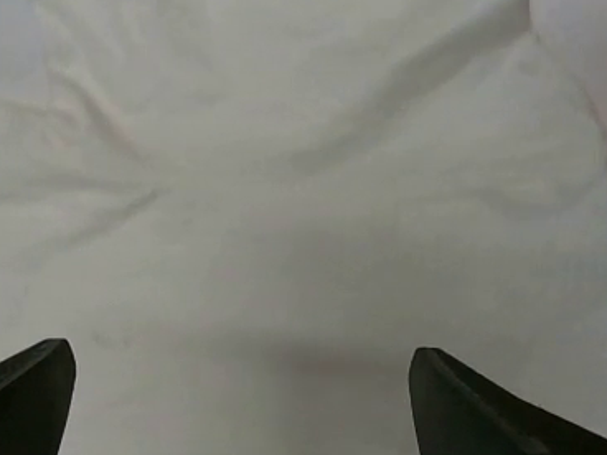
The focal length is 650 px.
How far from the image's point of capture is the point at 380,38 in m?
0.258

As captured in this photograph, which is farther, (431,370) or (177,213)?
(177,213)

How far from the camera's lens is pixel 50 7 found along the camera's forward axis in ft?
0.877

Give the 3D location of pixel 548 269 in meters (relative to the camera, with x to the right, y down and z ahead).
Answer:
(0.097, 0.017, 0.262)

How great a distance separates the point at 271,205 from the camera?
0.269 m

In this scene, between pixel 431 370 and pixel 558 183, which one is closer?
pixel 431 370

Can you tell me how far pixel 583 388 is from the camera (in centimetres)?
26.6

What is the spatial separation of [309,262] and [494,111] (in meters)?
0.093

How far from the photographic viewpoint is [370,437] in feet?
0.907

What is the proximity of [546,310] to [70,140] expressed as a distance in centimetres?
20.9

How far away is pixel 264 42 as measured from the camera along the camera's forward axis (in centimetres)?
26.1

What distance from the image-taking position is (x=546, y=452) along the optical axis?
0.087 m

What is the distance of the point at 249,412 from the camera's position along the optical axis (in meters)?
0.280

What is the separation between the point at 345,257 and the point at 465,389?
0.507ft

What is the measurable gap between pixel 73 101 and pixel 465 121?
160mm

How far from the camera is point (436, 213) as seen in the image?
0.263 metres

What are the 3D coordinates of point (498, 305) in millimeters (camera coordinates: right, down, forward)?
(79, 32, 265)

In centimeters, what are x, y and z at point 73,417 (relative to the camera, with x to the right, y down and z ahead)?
(-10.7, 8.8, 28.8)

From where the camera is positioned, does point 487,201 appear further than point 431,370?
Yes

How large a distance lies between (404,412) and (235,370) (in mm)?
76

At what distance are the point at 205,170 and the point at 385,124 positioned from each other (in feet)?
0.245
